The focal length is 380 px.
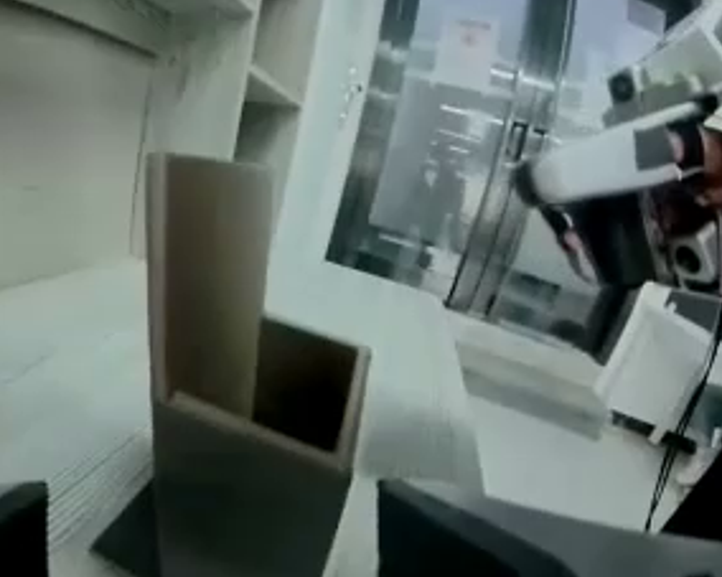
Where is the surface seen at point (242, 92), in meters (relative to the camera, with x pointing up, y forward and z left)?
(0.226, 0.398, 0.121)

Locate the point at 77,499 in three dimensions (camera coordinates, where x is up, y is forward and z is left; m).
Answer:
(-0.099, 0.126, 0.121)

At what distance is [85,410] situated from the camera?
0.179 metres

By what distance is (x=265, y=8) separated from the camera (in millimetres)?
584

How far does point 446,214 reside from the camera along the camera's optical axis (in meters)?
2.349

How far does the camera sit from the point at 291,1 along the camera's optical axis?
22.81 inches

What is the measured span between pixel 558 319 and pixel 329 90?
6.176ft

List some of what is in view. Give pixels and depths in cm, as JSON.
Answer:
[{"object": "box", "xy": [245, 529], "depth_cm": 9.2}]

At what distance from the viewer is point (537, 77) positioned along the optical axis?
211.5 cm

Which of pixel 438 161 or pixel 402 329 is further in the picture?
pixel 438 161

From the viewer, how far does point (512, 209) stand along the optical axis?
7.545 ft

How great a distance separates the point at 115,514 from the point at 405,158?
7.684ft

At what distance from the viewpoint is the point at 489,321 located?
8.045 ft

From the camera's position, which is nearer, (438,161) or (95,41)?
(95,41)

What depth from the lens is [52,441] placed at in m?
0.148

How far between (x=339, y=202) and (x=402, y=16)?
3.765 feet

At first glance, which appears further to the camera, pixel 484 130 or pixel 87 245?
pixel 484 130

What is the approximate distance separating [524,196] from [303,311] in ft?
1.033
